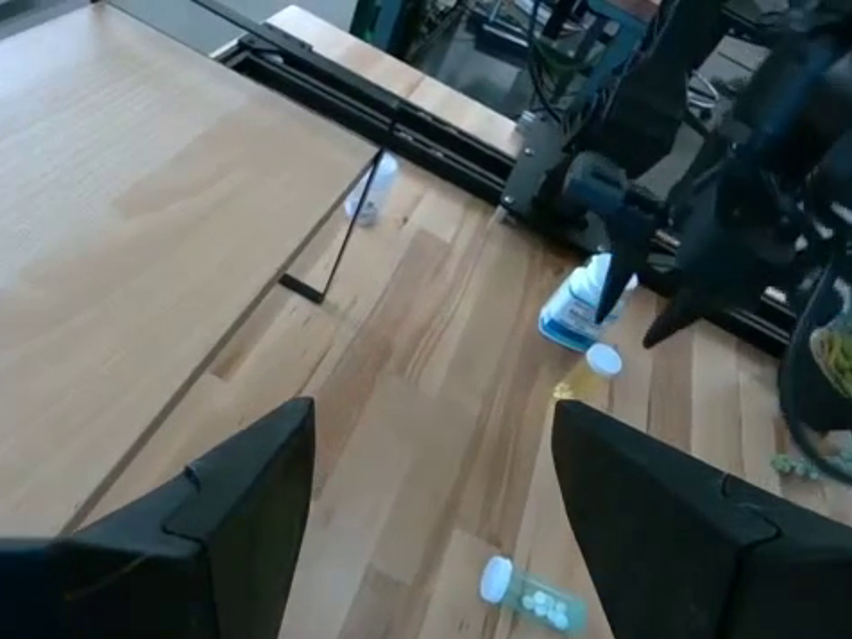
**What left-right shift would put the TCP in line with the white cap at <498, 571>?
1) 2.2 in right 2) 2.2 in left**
1) 2.2 in right

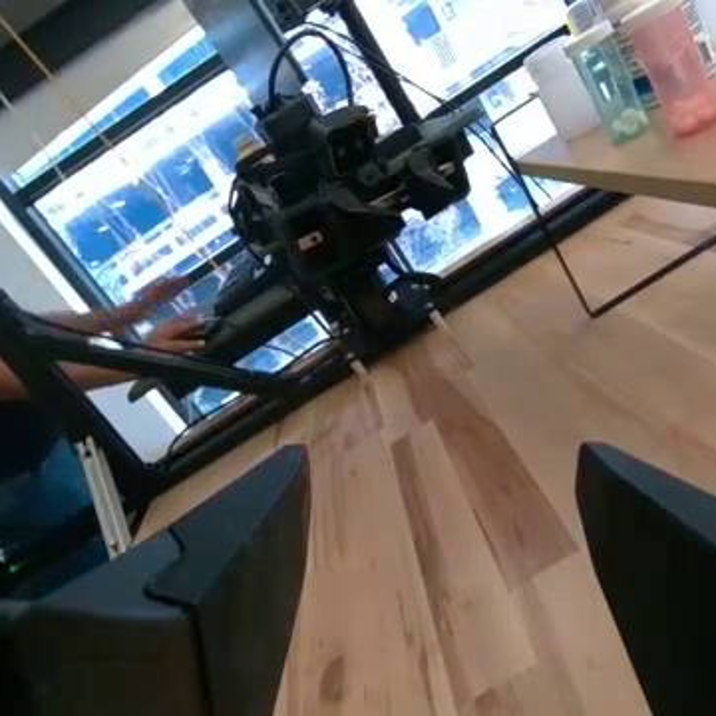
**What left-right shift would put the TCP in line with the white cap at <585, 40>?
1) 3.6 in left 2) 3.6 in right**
2) 3.6 in right

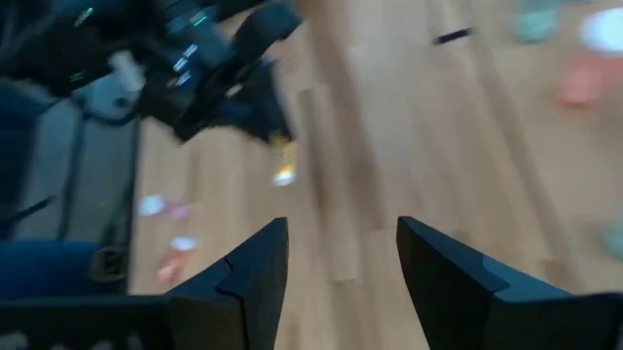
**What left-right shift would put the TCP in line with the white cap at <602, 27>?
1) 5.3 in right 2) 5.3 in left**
1) 5.3 in right

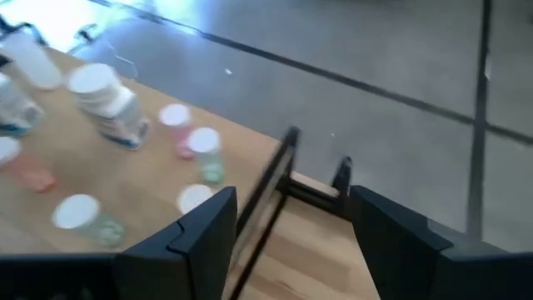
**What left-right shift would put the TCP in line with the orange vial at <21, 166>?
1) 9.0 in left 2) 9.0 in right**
1) 9.0 in left

